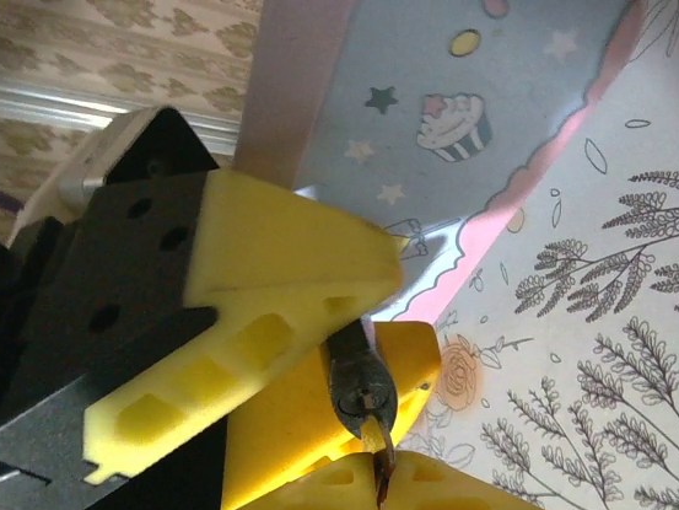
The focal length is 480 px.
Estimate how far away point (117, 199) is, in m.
0.10
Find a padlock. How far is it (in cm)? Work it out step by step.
Position in the image: (362, 379)
Opposite edges: (331, 398), (390, 376)
Span in the image = sqrt((390 - 331)^2 + (398 - 376)^2) = 63 px
True span: about 1.2 cm
Depth = focal length * true span / span in the image = 480 * 1.2 / 63 = 9.1 cm
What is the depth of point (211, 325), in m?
0.07
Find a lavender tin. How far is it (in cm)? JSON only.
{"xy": [492, 98], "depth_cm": 10.3}
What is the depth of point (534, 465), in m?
0.15
